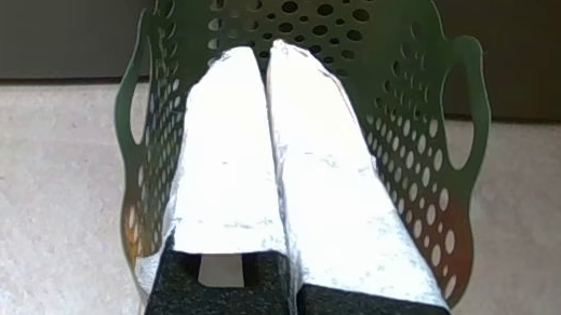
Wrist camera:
How far back from the lens is the basket @ column 376, row 19? A rough figure will do. Reply in plain English. I'd estimate 788 millimetres.
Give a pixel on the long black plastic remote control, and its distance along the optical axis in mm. I can't find the long black plastic remote control in this picture.
